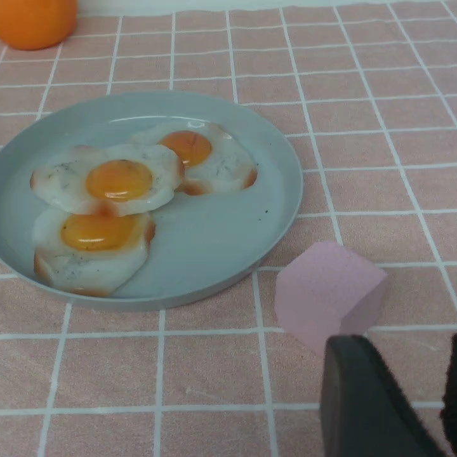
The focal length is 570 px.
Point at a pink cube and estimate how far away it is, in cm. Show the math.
Pixel: (331, 284)
Edges: (296, 338), (359, 255)
Size in the image = sqrt((359 - 296)^2 + (338 - 255)^2) = 104 px
True size ≈ 4.6 cm
Distance = focal length * true size / size in the image = 570 * 4.6 / 104 = 25.2 cm
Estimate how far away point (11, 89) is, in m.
0.438
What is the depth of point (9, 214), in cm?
33.2
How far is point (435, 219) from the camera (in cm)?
30.8
